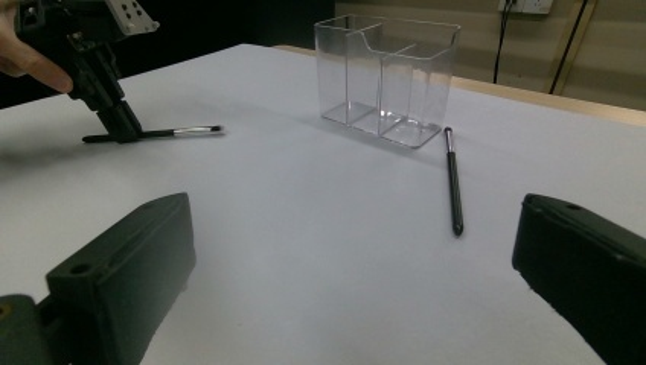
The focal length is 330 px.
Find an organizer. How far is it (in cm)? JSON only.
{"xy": [384, 57], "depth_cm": 28.6}
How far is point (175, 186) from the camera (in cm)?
28.7
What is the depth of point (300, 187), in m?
0.276
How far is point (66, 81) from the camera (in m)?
0.288
